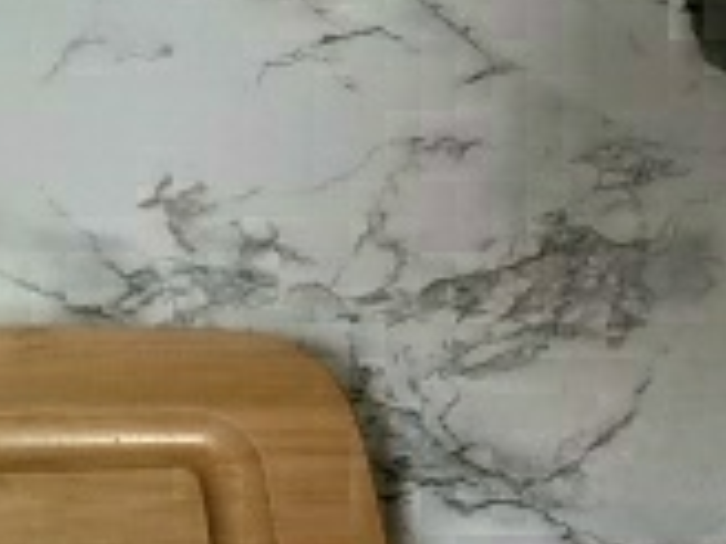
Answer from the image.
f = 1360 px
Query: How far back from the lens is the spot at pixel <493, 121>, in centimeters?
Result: 26.2 cm
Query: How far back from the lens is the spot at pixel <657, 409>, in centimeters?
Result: 23.6 cm
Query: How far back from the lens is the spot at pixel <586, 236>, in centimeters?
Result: 25.1 cm
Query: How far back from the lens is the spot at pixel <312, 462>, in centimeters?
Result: 21.6 cm
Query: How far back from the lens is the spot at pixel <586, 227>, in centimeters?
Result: 25.2 cm
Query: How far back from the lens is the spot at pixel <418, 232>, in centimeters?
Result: 25.2 cm
